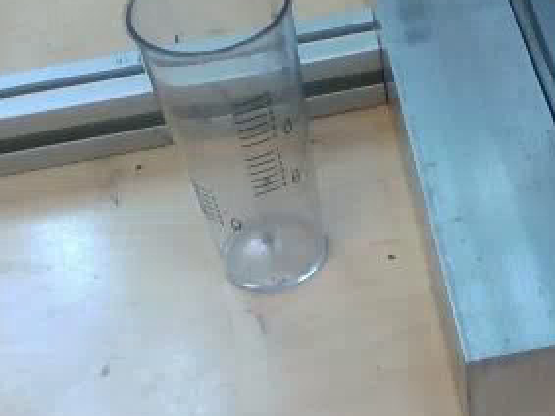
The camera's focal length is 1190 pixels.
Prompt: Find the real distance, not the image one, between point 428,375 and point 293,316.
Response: approximately 6 cm

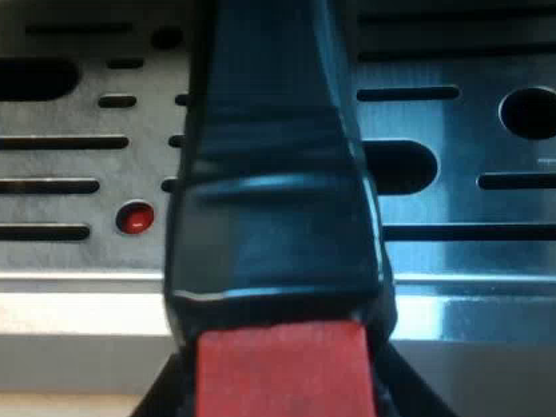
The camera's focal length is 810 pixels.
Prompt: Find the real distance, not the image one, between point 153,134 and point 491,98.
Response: approximately 10 cm

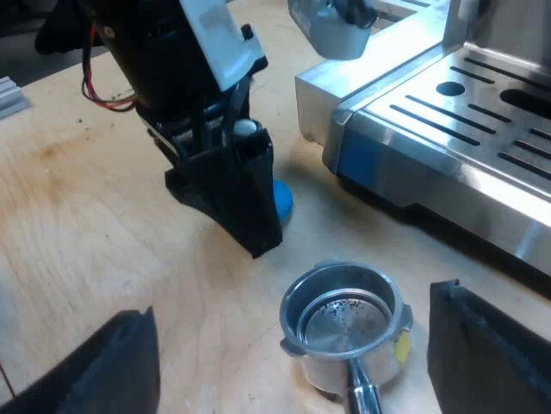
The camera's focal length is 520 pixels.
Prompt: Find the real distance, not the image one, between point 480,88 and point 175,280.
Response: approximately 23 cm

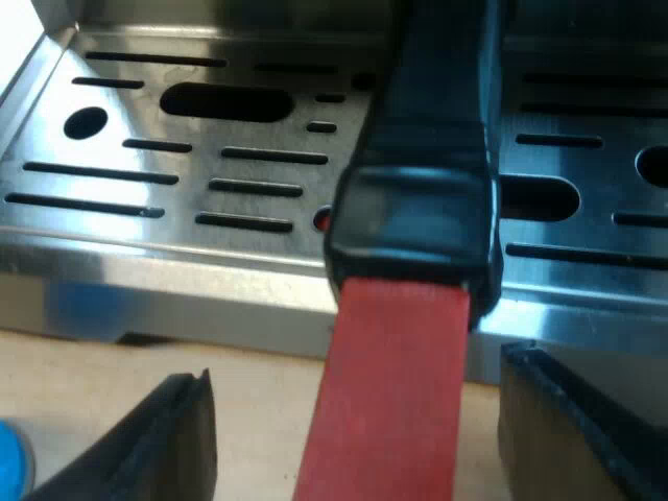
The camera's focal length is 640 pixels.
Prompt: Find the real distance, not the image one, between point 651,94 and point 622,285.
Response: approximately 8 cm

